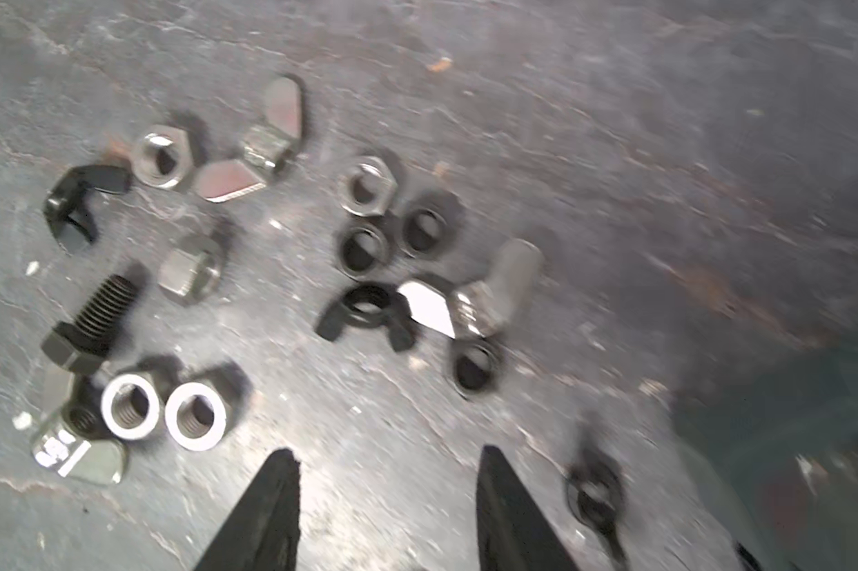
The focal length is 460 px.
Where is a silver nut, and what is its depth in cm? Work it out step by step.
Position in the image: (368, 185)
Edge pixels: (352, 214), (385, 160)
Size in pixels = √((385 - 352)² + (214 - 160)²) = 63 px
Real size ≈ 2.3 cm
Distance from the camera = focal length × real size / size in pixels = 460 × 2.3 / 63 = 16.8 cm
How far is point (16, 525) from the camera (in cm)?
19.1
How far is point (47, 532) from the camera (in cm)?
19.0
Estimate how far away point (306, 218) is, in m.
0.189
